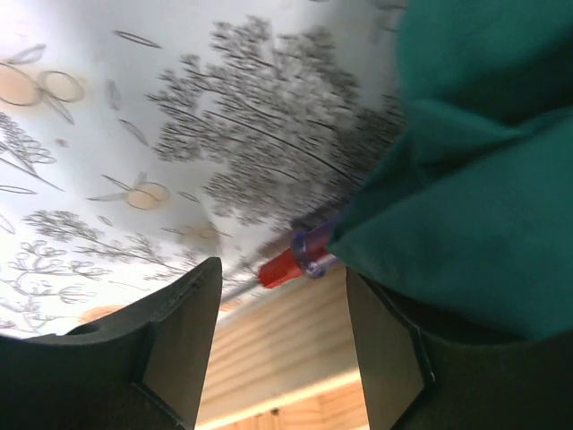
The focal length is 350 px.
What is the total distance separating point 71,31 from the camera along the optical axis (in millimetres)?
75

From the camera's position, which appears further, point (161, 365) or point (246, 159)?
point (246, 159)

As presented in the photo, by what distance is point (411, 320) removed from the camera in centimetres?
8.0

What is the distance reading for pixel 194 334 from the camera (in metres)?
0.104

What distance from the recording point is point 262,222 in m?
0.140

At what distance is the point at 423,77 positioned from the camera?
8.8cm

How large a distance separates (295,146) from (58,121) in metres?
0.065

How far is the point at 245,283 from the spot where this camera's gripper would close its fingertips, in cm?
3.9

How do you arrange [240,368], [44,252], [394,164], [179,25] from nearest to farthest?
1. [179,25]
2. [394,164]
3. [44,252]
4. [240,368]

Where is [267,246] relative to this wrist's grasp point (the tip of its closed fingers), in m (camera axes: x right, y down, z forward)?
(-0.007, -0.007, 0.006)

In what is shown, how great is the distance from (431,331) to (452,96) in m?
0.060

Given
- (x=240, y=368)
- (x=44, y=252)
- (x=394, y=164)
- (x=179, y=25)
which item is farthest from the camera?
(x=240, y=368)

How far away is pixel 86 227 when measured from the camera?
4.97 inches

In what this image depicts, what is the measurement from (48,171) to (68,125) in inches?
0.78

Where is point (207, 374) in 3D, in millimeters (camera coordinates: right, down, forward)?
(-46, 90, 203)

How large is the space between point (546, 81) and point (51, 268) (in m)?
0.179

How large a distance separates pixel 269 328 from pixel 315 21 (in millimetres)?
144

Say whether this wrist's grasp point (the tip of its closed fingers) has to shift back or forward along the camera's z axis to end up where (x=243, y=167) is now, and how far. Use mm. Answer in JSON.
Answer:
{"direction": "back", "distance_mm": 34}

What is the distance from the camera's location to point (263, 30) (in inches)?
3.19

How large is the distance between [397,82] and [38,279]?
0.520 ft

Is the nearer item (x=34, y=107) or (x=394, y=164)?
(x=34, y=107)

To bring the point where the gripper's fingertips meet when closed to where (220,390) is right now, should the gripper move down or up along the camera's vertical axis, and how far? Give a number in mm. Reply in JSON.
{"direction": "down", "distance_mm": 74}

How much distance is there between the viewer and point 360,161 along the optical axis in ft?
0.396

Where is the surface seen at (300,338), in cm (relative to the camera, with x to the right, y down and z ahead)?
(0.6, 5.6, 16.6)

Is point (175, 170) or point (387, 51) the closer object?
point (387, 51)

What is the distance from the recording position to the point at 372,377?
0.104 m

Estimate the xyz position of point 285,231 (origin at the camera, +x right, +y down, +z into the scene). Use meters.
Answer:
(-0.001, 0.005, 0.148)
